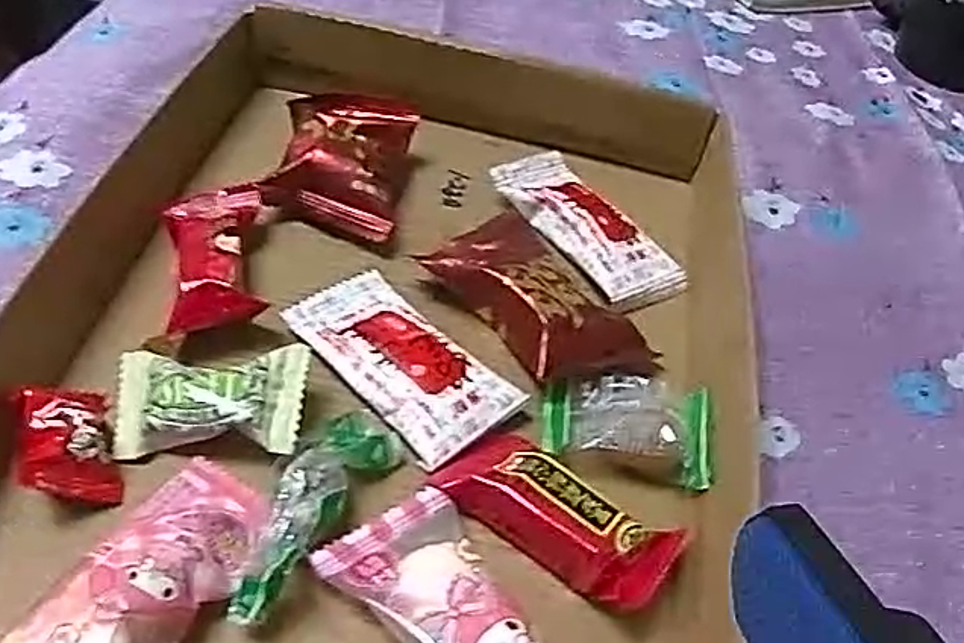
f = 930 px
> Rotating the picture 90 degrees counterclockwise, which would sit farther right, the red bar packet at (x=502, y=481) or the small red packet at (x=502, y=269)?
a. the red bar packet b. the small red packet
a
> Sweeping the small red packet at (x=502, y=269) closer to the green-wrapped candy at (x=350, y=448): fingers go on which side of the small red packet at (x=502, y=269), left or right, in the camera view?
a. right b. left
a
> To swap the red bar packet at (x=502, y=481) and the green-wrapped candy at (x=350, y=448), which way should someone at the camera slide the green-wrapped candy at (x=350, y=448), left or right?
a. left b. right
b
> Turn the image upside down: which of the small red packet at (x=502, y=269) or the green-wrapped candy at (x=350, y=448) would now appear higher?
a. the small red packet b. the green-wrapped candy
b
